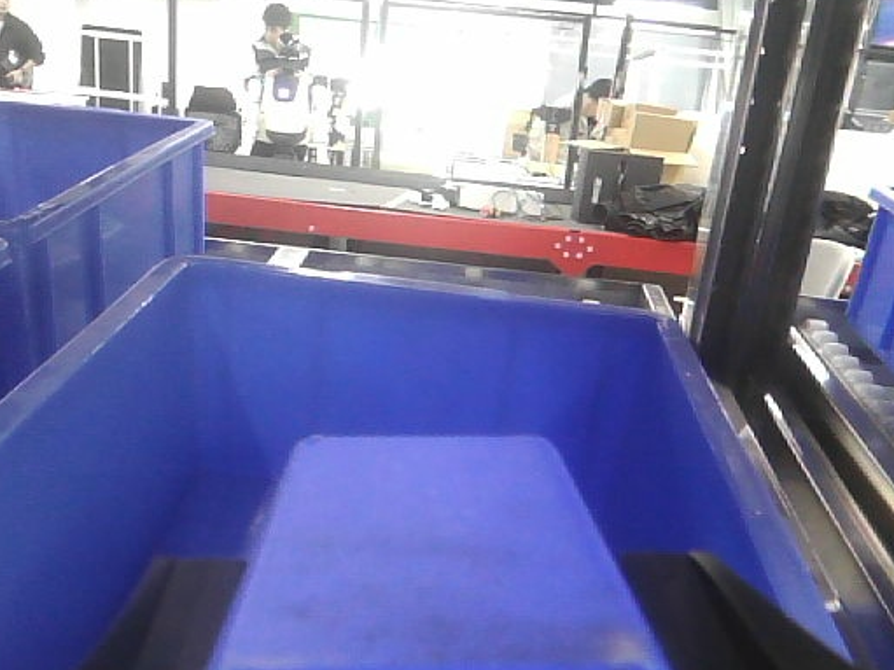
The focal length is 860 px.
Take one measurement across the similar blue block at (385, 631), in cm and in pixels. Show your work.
Physical size ≈ 3.9 cm
Edge pixels: (221, 631), (651, 631)
Apparent size = 651 − 221 = 430 px
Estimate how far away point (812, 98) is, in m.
0.84
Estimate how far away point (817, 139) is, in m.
0.84
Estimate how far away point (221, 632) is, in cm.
8.6
